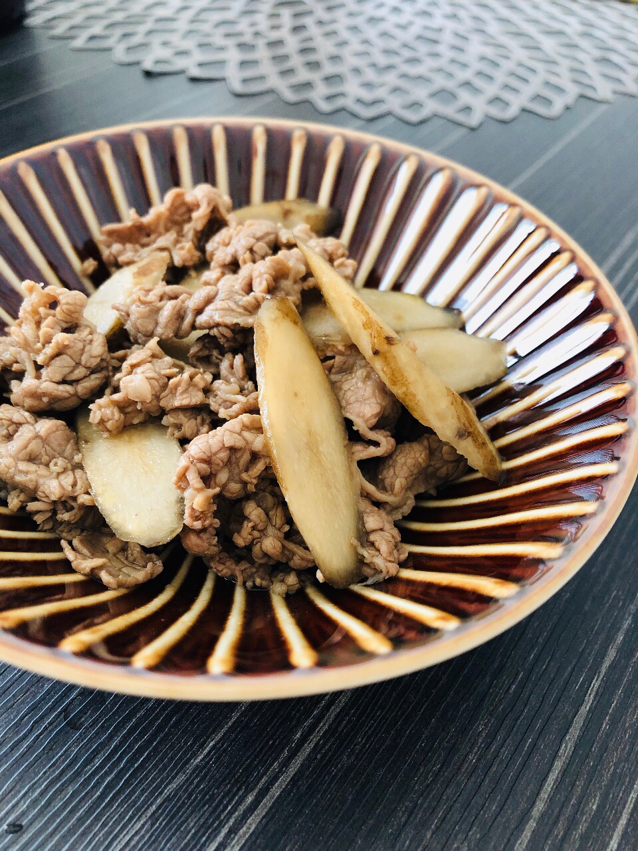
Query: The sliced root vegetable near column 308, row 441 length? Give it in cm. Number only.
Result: 5.9
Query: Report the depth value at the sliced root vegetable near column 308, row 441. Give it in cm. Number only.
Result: 16.6
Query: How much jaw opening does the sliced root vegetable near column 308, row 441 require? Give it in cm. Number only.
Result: 1.5
